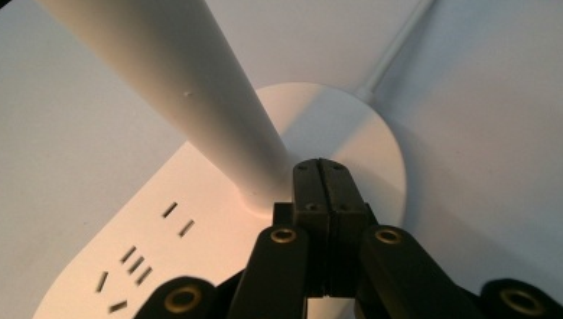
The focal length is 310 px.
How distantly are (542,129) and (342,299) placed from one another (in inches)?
4.79

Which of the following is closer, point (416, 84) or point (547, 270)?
point (547, 270)

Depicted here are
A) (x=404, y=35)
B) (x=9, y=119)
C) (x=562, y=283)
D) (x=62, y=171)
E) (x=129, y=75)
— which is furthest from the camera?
(x=9, y=119)

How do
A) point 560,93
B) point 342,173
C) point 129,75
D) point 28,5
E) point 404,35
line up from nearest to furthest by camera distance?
point 129,75, point 342,173, point 560,93, point 404,35, point 28,5

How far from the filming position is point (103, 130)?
215 millimetres

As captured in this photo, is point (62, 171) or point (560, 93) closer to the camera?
point (560, 93)

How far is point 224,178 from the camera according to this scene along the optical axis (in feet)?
0.439

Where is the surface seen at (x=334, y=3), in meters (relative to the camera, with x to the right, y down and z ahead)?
(0.035, -0.103, 0.206)

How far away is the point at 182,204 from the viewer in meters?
0.134

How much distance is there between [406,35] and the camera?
174 millimetres

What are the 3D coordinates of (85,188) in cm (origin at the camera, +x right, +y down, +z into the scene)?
(-12.2, 1.8, 19.6)

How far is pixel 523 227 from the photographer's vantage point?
12.2 cm

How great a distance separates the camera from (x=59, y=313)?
0.127m

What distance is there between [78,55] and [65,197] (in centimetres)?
13.4

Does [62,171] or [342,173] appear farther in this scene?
[62,171]

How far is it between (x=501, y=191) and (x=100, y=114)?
244 mm

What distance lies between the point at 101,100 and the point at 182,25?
0.210 metres

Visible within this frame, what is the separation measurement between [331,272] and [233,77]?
5.0 centimetres

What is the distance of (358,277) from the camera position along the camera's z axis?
2.73 inches

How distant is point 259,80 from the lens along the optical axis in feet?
0.640

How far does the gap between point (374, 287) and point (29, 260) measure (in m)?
0.208

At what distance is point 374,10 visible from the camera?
19.3cm

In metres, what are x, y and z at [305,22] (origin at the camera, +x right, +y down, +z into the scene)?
(0.016, -0.090, 0.206)
